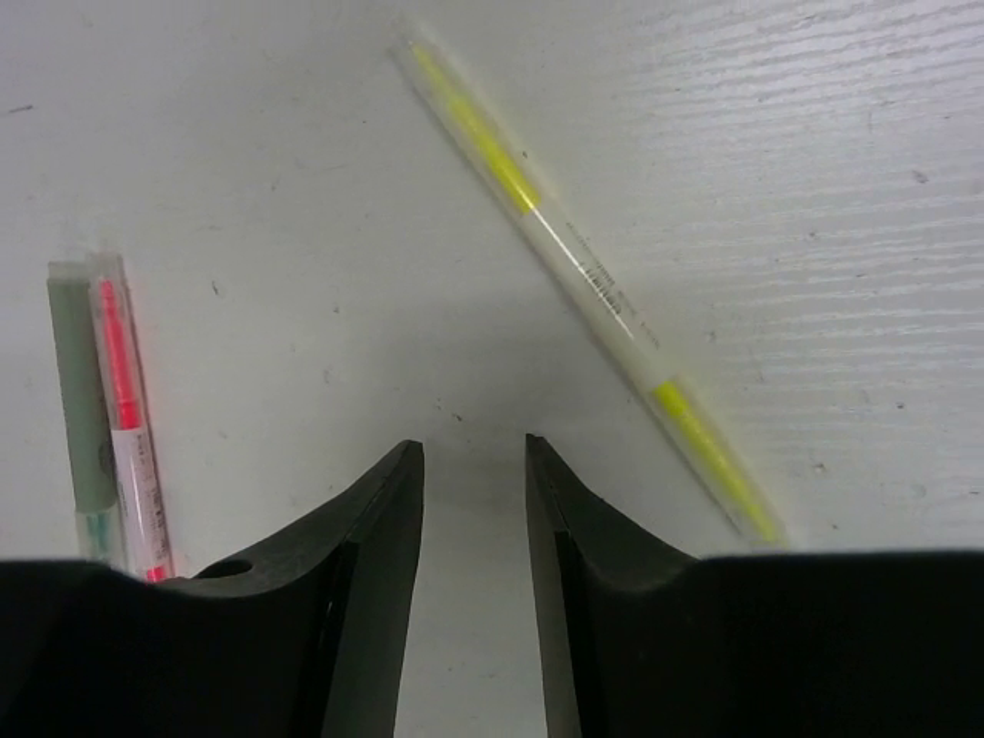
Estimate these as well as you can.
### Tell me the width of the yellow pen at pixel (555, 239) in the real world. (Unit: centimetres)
1.0 centimetres

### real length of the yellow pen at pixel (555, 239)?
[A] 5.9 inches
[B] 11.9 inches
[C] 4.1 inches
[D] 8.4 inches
A

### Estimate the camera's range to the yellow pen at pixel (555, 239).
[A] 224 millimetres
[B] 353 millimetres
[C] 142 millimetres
C

